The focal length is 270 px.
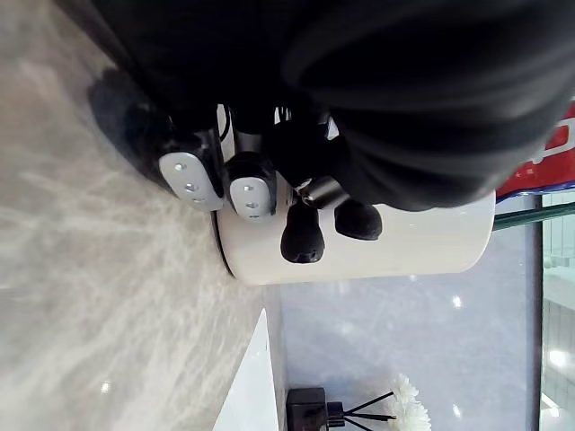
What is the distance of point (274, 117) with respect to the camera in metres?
0.095

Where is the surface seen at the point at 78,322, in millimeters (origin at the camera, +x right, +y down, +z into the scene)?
(-48, 21, 60)

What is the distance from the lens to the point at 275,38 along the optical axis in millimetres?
58

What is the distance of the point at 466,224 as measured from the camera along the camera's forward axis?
0.460ft

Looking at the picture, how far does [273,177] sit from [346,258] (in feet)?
0.229

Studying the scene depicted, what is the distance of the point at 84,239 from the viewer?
0.207ft

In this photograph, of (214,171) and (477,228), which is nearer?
(214,171)

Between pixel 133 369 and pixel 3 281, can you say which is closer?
pixel 3 281

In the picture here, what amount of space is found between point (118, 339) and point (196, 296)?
4.4 cm

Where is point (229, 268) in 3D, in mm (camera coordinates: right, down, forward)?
(-37, 24, 153)

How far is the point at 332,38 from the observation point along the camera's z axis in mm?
52

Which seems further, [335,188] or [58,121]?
[335,188]

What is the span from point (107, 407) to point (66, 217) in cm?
4.7

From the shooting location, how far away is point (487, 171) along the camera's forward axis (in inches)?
2.51

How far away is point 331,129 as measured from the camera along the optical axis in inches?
3.71

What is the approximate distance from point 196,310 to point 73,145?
0.076m

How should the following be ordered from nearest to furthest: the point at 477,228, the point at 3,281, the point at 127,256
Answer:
the point at 3,281
the point at 127,256
the point at 477,228

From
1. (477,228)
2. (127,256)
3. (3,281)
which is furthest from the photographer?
(477,228)

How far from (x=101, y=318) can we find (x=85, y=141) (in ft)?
0.140

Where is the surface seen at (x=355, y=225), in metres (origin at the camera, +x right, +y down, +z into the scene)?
(0.023, 0.000, 0.106)

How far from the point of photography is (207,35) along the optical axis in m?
0.061

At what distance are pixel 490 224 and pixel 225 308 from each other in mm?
145

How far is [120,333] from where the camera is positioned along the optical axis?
7.2 cm
